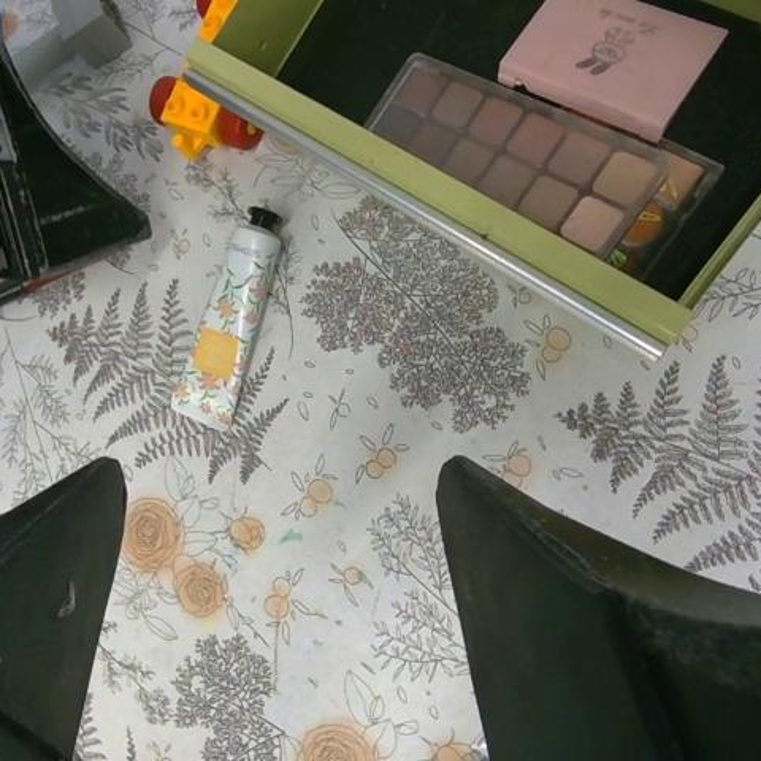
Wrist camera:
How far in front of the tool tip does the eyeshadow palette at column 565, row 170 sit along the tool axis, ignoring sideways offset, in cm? Roughly 17 centimetres.
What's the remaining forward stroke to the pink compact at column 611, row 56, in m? I'd say 0.20 metres.
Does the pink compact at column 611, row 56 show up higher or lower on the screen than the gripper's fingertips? The pink compact at column 611, row 56 is higher in the photo.
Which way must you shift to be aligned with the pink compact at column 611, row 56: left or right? It's right for the pink compact at column 611, row 56.
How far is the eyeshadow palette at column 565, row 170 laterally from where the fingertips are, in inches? Roughly 5 inches right for the eyeshadow palette at column 565, row 170.
